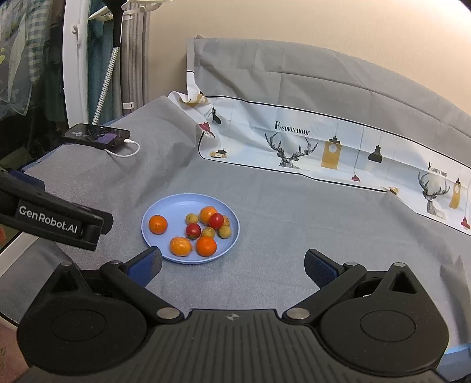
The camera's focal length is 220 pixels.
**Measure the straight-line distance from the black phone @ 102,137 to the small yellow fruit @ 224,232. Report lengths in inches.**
Roughly 12.6 in in a straight line.

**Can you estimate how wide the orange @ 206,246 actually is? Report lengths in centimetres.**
About 3.7 cm across.

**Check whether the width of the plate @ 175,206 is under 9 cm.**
No

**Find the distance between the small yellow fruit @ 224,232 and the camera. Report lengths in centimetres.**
It's 42.8 cm away.

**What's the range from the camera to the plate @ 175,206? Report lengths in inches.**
Close to 19.1 in.

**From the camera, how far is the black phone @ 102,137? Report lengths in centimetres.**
38.7 cm or so.

